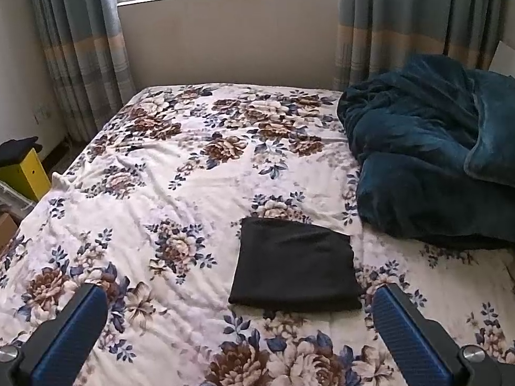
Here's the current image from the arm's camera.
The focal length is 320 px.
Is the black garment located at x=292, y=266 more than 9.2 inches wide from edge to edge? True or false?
True
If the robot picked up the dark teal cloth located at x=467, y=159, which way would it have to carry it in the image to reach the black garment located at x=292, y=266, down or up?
down
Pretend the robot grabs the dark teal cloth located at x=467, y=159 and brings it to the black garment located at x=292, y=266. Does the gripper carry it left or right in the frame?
left
